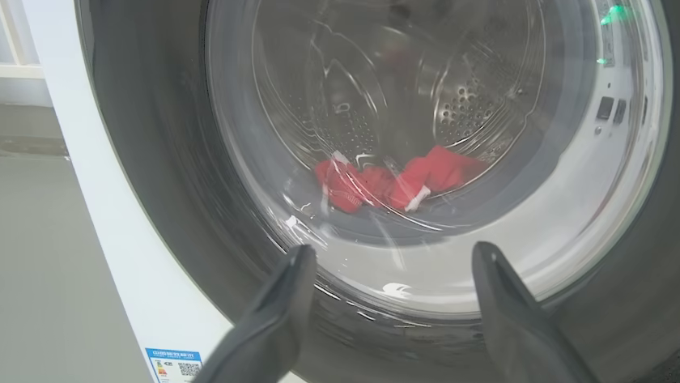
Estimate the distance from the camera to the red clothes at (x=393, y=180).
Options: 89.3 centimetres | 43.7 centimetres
43.7 centimetres
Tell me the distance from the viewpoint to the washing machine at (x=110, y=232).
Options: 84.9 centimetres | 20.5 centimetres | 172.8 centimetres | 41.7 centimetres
41.7 centimetres
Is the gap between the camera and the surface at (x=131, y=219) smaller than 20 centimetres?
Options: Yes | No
No
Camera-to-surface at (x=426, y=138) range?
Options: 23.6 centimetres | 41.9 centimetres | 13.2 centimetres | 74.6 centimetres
41.9 centimetres
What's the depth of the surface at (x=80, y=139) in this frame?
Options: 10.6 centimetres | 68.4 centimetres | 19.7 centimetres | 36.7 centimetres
36.7 centimetres
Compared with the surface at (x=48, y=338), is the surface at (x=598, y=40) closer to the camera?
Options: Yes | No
Yes
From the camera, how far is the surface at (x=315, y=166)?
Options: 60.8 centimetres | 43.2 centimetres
43.2 centimetres
